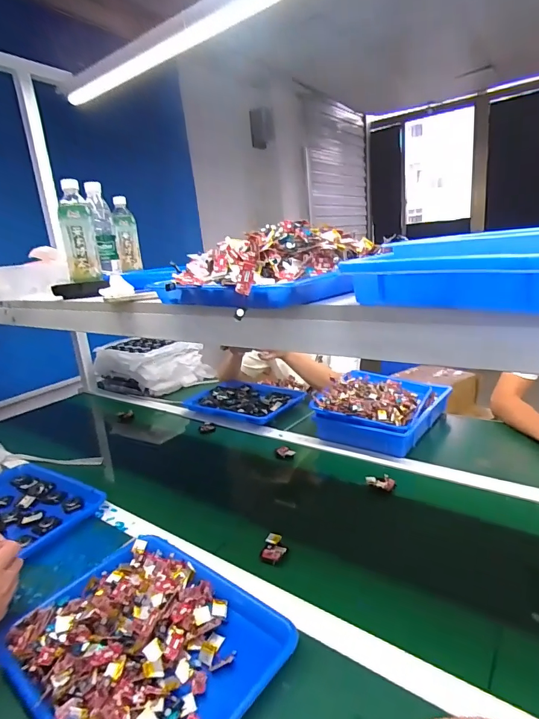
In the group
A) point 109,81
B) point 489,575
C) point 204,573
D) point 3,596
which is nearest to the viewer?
point 3,596

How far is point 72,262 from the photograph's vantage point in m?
0.78

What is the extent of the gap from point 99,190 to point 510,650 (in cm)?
100.3

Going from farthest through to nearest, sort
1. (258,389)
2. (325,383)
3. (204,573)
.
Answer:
(258,389), (325,383), (204,573)

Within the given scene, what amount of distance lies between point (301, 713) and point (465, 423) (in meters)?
0.80

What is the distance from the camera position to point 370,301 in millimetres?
396

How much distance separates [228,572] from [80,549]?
29.44 inches

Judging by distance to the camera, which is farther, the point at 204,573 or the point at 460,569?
the point at 460,569

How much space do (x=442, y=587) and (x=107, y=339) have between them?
1.27 meters

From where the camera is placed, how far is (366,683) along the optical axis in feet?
1.56

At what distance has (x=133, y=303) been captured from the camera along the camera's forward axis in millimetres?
619

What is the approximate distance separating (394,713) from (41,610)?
45.4 cm

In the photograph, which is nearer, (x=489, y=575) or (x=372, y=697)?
(x=372, y=697)

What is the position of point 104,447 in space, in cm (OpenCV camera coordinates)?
(-64.5, 34.2, 162.5)

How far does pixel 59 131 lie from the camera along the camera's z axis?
1.33 meters

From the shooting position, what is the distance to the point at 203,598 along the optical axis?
0.56 m

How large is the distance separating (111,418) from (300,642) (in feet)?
4.14

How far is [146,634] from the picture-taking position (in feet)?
1.66

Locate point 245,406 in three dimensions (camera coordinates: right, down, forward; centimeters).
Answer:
(-6.9, 13.6, 120.0)

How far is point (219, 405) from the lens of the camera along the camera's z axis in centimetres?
119.9

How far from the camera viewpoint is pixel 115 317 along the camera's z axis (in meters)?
0.67

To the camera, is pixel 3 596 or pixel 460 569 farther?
pixel 460 569

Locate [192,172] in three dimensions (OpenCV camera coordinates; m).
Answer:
(-0.416, -1.014, 2.257)
